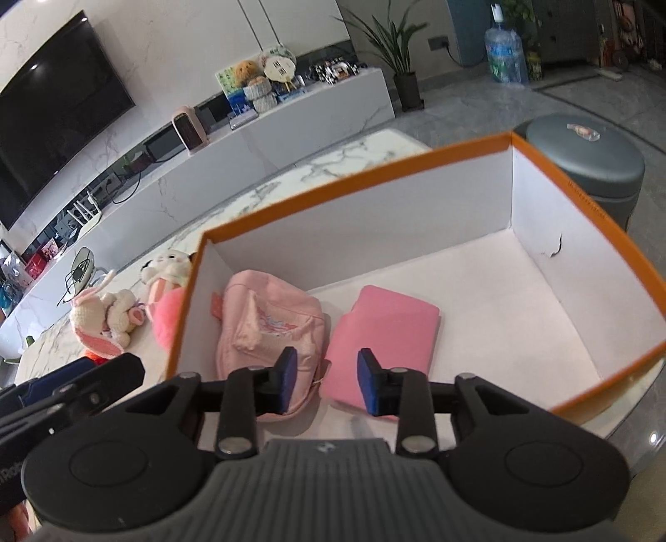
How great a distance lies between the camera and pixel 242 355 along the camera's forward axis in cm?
21.6

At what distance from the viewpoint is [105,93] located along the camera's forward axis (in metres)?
1.049

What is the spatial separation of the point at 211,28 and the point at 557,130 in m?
1.620

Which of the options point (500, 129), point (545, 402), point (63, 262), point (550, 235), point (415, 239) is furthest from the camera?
point (63, 262)

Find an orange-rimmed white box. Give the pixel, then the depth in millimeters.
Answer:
(359,179), 241 millimeters

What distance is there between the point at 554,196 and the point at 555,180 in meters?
0.014

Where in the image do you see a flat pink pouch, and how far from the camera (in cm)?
(387, 320), 24.6 cm

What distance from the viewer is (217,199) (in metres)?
1.517

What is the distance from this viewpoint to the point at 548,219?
0.671 feet

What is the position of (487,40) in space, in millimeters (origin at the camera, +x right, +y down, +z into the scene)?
(1038, -1559, 1368)

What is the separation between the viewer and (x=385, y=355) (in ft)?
0.762

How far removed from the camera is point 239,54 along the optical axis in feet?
4.202

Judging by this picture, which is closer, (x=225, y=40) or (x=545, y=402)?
(x=545, y=402)

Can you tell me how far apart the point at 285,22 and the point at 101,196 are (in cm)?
143.0

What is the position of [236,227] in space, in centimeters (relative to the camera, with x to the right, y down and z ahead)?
(-8.0, -4.7, 26.3)

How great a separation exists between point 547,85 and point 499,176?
215.7 cm

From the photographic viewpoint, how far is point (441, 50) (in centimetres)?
156.5

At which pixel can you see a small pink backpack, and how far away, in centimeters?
[266, 320], 23.8 centimeters

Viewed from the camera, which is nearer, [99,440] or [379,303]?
[99,440]

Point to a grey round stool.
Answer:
[582,162]

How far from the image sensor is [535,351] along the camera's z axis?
0.683ft
